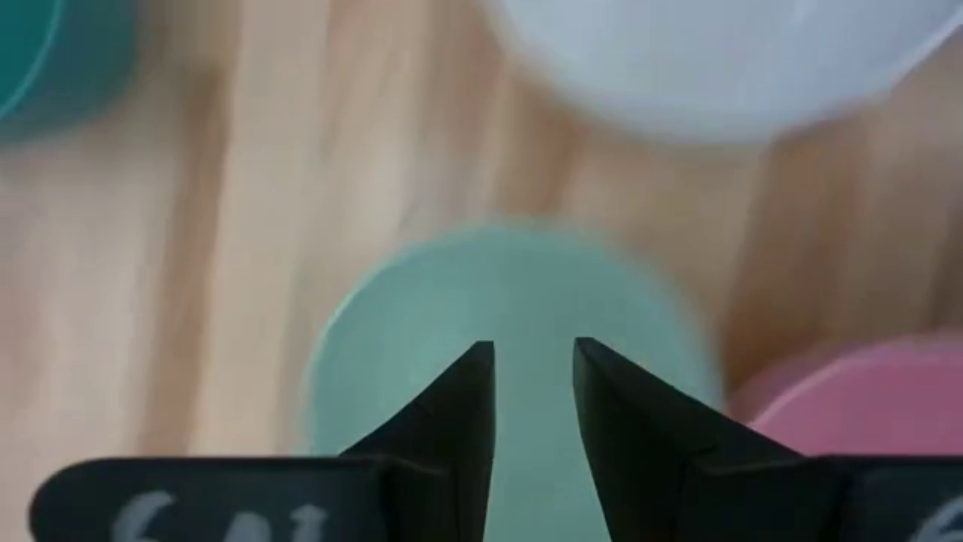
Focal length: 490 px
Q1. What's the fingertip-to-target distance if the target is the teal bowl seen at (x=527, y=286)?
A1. roughly 9.0 cm

